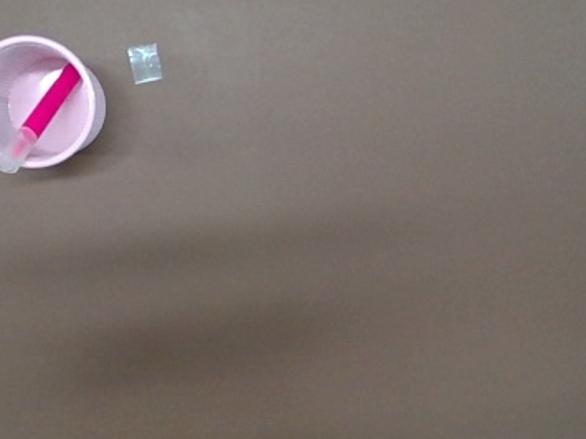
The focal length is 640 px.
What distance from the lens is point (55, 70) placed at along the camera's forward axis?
1.678 feet

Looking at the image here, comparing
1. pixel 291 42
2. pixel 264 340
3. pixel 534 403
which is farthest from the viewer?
pixel 534 403

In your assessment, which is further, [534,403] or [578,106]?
[534,403]

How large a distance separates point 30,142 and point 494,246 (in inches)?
16.20

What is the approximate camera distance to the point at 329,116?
55.9 cm

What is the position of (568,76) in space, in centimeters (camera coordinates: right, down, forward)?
(23.8, -12.4, 59.1)

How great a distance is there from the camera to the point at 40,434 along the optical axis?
556mm

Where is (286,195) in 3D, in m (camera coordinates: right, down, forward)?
(-0.007, -0.021, 0.563)

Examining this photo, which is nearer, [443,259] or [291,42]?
[291,42]

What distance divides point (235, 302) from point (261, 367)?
66 mm

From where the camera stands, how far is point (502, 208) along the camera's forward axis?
0.60m

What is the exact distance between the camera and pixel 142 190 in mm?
540

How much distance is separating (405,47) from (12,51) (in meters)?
0.32

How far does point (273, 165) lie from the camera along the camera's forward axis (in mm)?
557

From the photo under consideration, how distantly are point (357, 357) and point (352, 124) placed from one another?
212mm

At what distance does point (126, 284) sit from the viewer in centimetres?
55.0

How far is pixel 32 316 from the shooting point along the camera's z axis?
1.768ft

